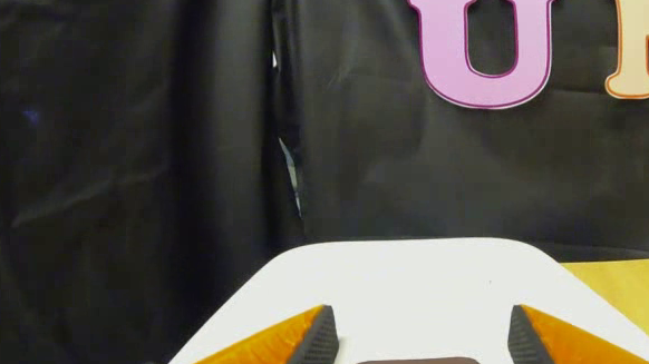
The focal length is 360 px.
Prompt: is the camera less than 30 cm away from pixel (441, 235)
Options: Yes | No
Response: No

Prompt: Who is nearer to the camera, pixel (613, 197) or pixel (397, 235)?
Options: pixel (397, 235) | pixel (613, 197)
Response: pixel (613, 197)

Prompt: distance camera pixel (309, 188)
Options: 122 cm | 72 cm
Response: 72 cm

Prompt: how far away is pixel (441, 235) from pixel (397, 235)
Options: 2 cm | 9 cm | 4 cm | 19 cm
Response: 9 cm

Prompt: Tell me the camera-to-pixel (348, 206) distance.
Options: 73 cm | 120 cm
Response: 73 cm

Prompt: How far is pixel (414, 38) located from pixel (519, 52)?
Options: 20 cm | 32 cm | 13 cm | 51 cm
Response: 20 cm

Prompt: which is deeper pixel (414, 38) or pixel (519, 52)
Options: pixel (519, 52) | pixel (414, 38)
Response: pixel (414, 38)

